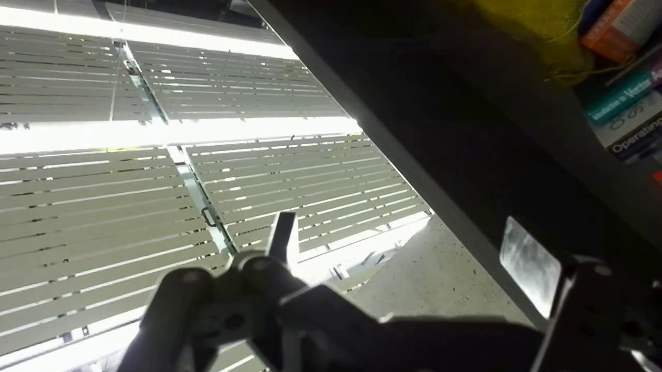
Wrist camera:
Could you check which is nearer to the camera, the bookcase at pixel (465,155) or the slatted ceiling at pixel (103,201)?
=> Pretty sure it's the bookcase.
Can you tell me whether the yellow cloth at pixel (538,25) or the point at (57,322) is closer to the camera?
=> The yellow cloth at pixel (538,25) is nearer.
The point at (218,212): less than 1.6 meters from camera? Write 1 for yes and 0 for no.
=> 0
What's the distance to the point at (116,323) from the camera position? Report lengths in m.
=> It's about 2.77 meters away.
